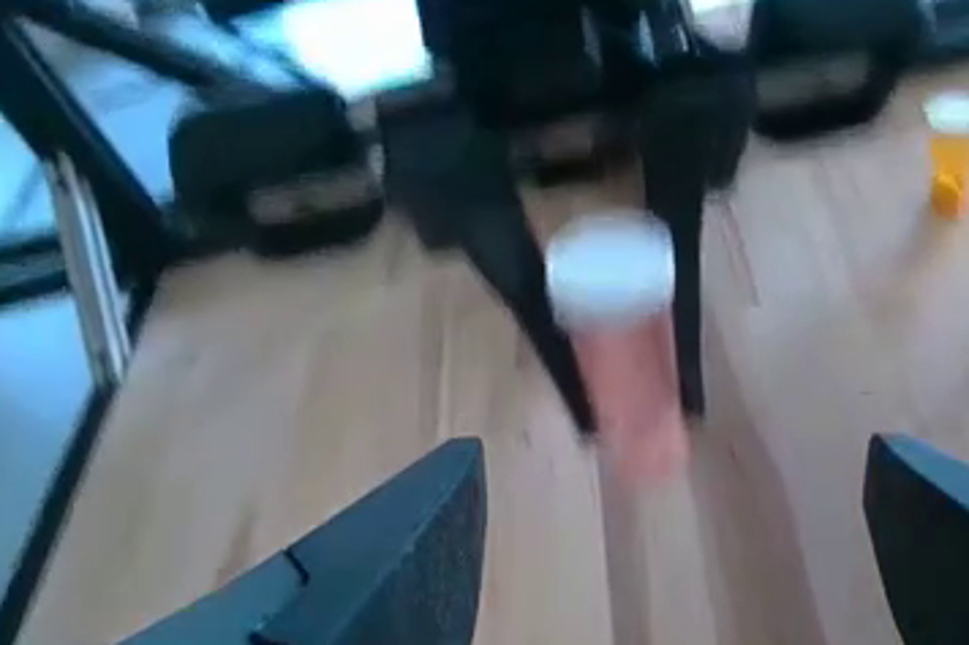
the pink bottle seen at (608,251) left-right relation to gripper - left
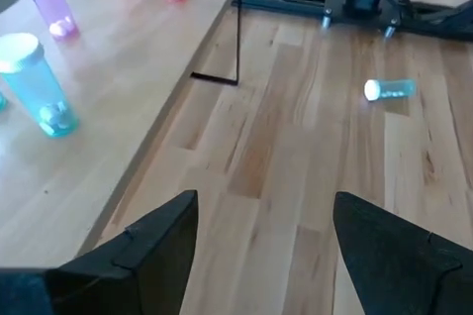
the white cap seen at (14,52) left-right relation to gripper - left
